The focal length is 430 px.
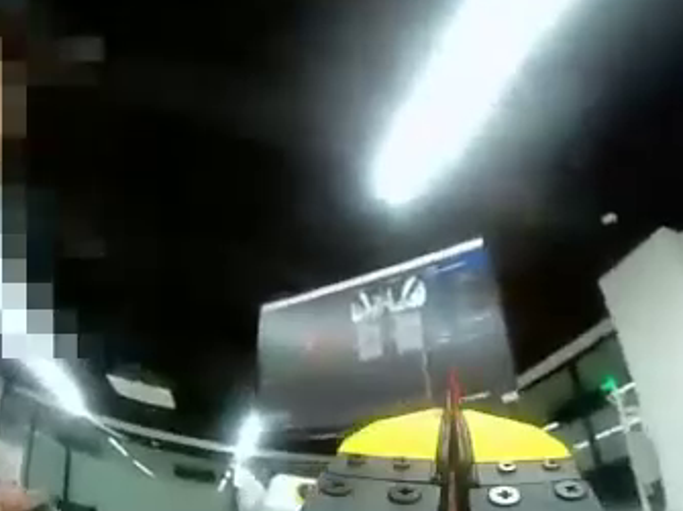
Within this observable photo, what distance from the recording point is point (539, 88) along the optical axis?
183.4 cm

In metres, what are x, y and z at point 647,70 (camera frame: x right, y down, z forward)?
(1.497, -0.929, 1.611)

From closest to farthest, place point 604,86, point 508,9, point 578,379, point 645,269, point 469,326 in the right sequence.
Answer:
point 469,326 → point 508,9 → point 604,86 → point 645,269 → point 578,379

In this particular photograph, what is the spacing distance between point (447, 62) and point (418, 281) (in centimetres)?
109.9

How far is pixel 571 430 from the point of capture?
3.380 m

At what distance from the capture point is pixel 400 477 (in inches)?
3.17

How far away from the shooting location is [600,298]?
303.1 cm

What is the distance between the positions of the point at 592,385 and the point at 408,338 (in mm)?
3374

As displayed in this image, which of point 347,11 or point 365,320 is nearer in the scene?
point 365,320

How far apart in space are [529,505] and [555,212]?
106.51 inches

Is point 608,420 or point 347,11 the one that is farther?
point 608,420

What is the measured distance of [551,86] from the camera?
180.9cm

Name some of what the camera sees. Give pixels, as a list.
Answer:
- pouch [453, 400]

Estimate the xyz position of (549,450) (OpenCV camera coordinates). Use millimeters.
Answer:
(44, 47, 83)

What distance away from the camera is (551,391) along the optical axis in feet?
12.321

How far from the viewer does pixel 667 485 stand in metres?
1.841

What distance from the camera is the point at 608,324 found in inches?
127.10

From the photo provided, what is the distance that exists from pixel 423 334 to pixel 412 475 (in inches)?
30.67
